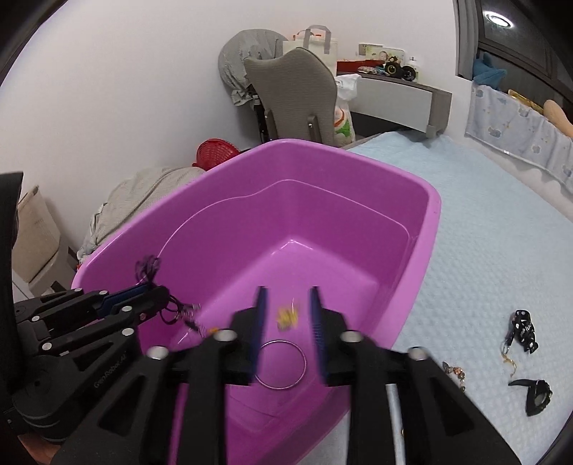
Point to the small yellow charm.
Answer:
(287, 317)

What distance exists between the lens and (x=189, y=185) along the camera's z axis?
0.24 m

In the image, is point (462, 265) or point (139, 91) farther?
point (139, 91)

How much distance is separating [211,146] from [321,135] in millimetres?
547

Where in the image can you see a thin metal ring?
(283, 365)

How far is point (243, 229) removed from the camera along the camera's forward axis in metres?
0.33

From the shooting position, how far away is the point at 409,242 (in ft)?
0.77

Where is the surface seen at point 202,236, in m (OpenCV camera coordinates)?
(-0.114, -0.011, 0.277)

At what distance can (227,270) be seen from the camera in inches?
13.31

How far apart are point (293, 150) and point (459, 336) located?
39.8 cm

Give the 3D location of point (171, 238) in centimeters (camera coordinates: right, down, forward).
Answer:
(-14.2, -0.7, 24.1)

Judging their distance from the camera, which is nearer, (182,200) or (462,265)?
(182,200)

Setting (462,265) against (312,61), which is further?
(312,61)

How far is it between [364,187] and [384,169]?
0.133 ft

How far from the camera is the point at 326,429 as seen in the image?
0.08 metres

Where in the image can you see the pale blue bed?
[494,258]

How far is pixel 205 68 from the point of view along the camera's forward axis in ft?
2.78

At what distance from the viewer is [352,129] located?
0.81 meters

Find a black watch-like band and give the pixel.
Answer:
(534,393)

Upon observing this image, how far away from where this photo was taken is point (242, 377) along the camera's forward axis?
6.4cm

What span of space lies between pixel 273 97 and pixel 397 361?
0.96 m

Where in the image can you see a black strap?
[523,329]
